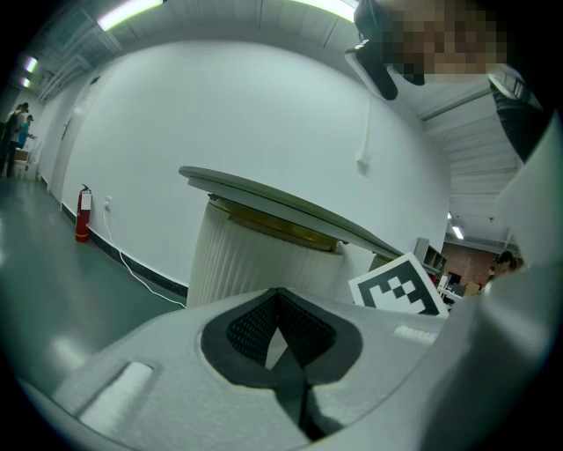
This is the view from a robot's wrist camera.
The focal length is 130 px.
Say how far the point at (167,142) is from the point at (353,112). Report lengths in millimeters. Leave out the unit. -> 1405
Check if the point at (365,235) is closer to camera than the point at (209,164). -> yes
What's the camera depth reading for the point at (186,129)? Report lengths in millimeters. Leave out the unit. -> 650
Tell me the distance between the camera and the point at (167,142). Report lengths in millimeters. Leave out the unit. -> 636
How far off is the point at (365,235) from the point at (320,181)? Report lengths in millimeters. Leave out the unit. -> 715
Estimate depth: the point at (320,181). Report lengths in millimeters. Leave out the unit. -> 814
Find the depth of the point at (322,203). Report lengths in millimeters. Leave out the unit. -> 827
Say the depth of the point at (353,112). Report lengths in millimeters. Leave out the unit. -> 818
